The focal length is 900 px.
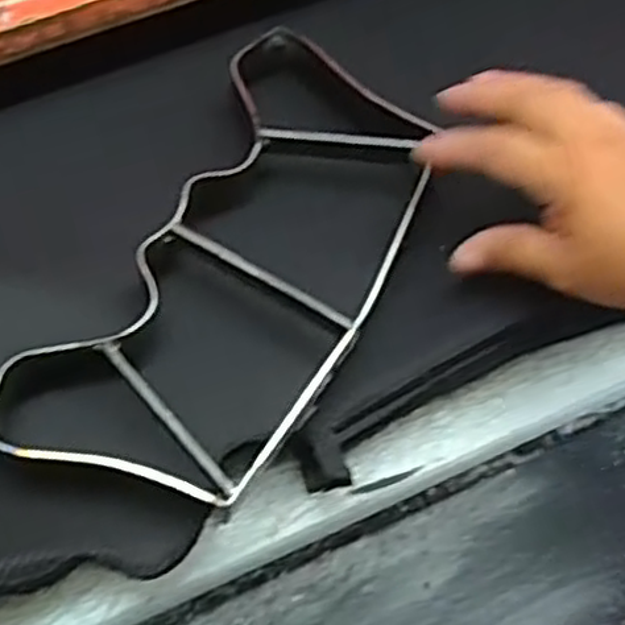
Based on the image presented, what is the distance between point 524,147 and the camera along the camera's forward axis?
0.44 metres

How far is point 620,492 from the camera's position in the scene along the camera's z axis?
0.51 meters

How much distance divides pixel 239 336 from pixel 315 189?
10.3cm

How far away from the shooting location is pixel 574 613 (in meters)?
0.47

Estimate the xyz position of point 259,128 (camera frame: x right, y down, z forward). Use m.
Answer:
(-0.031, -0.101, 0.500)

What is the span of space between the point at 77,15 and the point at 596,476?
386mm

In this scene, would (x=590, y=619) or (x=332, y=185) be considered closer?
(x=590, y=619)

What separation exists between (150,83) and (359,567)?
31.1 cm

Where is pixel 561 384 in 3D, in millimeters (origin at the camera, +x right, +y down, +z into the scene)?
(133, 40, 506)

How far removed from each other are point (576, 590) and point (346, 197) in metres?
0.24

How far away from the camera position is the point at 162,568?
0.41 metres

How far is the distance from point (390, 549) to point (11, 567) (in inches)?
7.95

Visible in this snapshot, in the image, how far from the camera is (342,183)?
51.8 cm

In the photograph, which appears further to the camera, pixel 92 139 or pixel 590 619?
pixel 92 139

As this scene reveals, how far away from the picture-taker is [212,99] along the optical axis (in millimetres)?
547

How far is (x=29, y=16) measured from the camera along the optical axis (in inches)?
19.15

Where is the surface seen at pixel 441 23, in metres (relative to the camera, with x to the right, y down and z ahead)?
(0.114, -0.266, 0.854)

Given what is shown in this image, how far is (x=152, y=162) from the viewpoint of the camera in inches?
21.31

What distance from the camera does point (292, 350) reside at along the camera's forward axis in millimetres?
465

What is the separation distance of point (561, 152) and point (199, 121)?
0.22 meters
